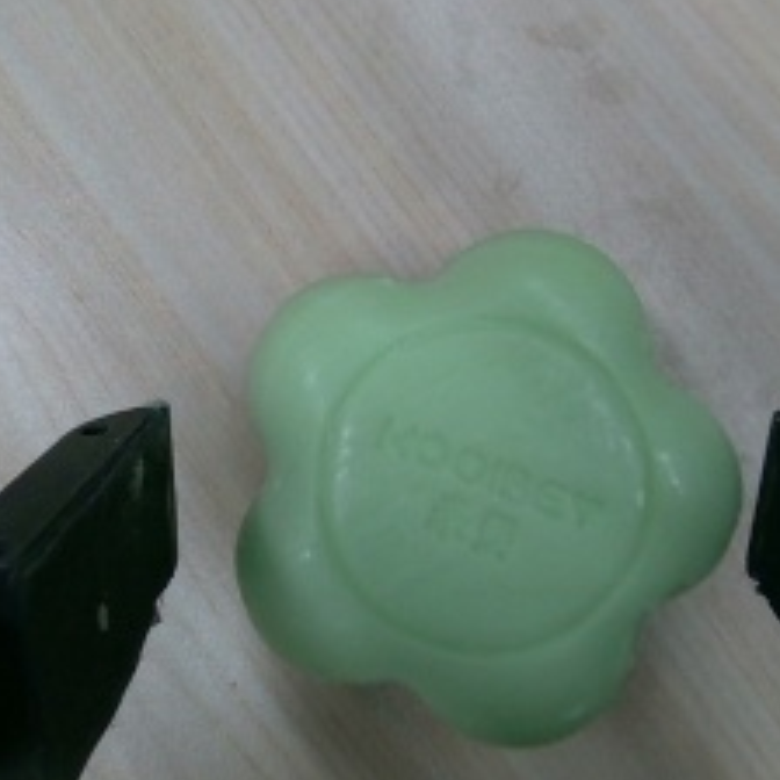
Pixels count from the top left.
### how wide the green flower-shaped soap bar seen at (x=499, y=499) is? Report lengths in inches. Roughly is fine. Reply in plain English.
About 2 inches, judging by the image.

